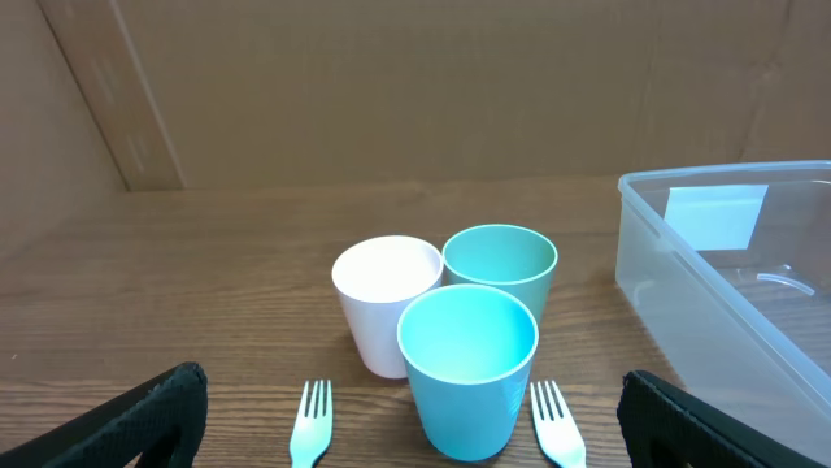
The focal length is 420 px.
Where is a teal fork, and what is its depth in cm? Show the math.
Pixel: (313, 423)
Edge pixels: (296, 420), (332, 429)
Apparent size = sqrt((332 - 296)**2 + (429 - 420)**2) = 37 px
Physical size ~ 2.5 cm
Distance from the camera = focal length * physical size / apparent size = 420 * 2.5 / 37 = 28.4 cm
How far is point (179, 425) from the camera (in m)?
0.08
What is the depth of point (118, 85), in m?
0.58
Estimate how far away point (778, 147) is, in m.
0.56
